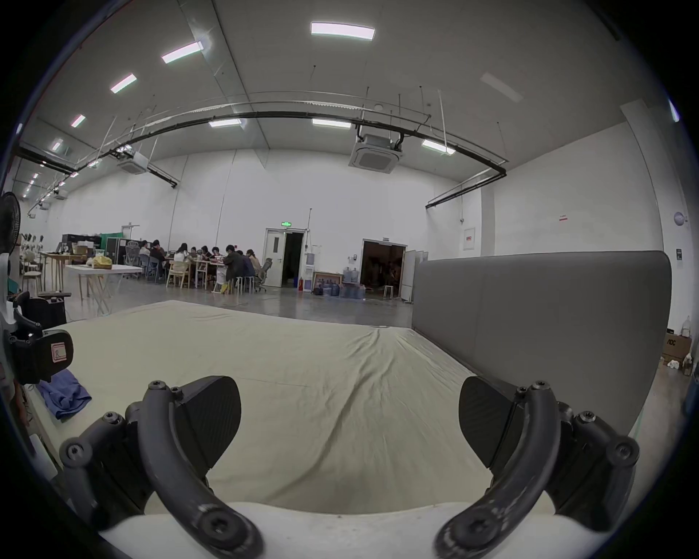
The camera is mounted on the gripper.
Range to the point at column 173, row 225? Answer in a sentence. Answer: It's about 6.2 metres away.
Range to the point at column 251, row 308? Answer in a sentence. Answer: It's about 3.7 metres away.
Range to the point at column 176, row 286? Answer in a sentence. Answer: It's about 4.4 metres away.
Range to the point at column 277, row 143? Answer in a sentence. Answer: It's about 6.3 metres away.
